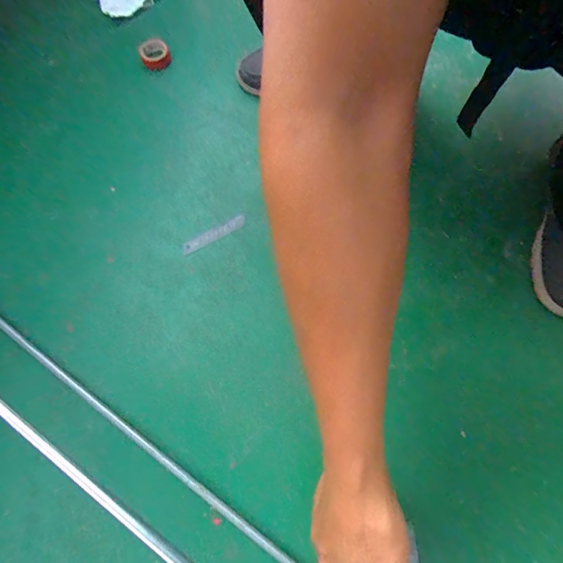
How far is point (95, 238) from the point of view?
0.49 m

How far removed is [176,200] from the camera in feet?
1.68

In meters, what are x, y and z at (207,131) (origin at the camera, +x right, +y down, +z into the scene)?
(-0.121, -0.245, 0.582)

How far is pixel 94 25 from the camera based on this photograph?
61.6 cm

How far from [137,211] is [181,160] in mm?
103

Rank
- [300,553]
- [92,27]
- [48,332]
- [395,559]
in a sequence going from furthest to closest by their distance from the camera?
1. [92,27]
2. [48,332]
3. [300,553]
4. [395,559]

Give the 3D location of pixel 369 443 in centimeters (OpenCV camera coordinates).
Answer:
(6.0, 11.1, 24.4)

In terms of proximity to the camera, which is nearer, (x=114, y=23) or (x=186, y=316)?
(x=186, y=316)

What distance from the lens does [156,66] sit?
0.60 m

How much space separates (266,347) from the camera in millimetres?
492

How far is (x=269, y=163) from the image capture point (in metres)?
0.20

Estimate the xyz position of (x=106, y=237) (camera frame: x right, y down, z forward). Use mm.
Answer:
(-242, -60, 492)

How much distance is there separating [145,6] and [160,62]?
161mm

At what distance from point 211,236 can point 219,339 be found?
14.6 centimetres

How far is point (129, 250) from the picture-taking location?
49.7 cm

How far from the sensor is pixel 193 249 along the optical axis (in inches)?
19.77

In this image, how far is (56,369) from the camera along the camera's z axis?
0.44m

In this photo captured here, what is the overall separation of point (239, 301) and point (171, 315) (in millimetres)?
95

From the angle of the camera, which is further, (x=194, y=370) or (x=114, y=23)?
(x=114, y=23)

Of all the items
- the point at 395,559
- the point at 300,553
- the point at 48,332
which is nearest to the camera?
the point at 395,559

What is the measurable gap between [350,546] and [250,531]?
17.4 cm

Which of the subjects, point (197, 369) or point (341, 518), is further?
point (197, 369)

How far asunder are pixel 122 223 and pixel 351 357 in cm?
39.5
